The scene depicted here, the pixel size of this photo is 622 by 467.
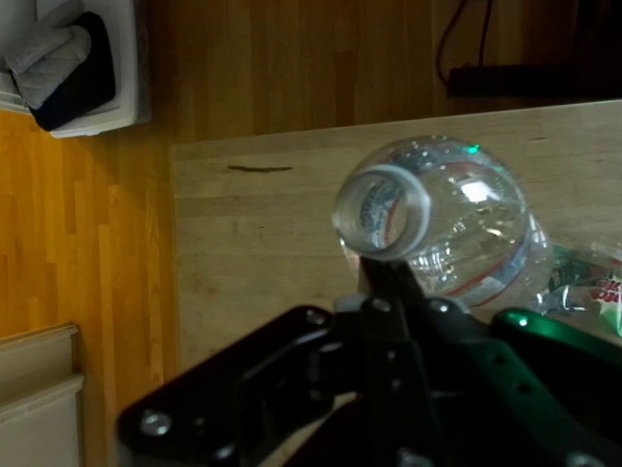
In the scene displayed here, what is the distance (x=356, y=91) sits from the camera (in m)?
1.410

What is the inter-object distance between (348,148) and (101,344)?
1.573 m

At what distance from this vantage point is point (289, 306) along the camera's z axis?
1.762ft

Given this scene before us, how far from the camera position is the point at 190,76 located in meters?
1.604

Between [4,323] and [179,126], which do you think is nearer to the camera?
[179,126]

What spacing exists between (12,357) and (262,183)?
1.439 meters

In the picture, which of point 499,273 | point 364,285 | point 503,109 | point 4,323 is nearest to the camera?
point 364,285

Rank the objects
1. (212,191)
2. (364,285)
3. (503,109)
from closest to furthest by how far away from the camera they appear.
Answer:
1. (364,285)
2. (212,191)
3. (503,109)

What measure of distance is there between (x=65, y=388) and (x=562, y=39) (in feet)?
6.276

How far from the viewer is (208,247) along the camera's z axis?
56.9 centimetres

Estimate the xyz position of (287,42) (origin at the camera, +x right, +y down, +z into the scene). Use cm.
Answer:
(-7.5, -59.4, 148.2)

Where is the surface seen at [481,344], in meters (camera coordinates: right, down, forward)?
(0.037, 0.024, 0.105)

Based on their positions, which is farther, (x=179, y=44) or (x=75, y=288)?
(x=75, y=288)

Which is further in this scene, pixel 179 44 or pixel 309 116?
pixel 179 44

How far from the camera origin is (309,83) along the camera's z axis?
4.792 feet

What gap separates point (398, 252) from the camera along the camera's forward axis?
165mm

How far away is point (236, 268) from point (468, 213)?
1.350ft

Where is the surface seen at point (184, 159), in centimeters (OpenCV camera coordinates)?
(-15.5, -9.1, 57.6)

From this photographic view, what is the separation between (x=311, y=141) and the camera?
20.50 inches

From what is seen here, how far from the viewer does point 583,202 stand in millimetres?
436

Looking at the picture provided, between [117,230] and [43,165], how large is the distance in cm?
45.4

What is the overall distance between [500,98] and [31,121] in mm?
1716

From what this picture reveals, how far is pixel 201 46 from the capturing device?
5.210 ft
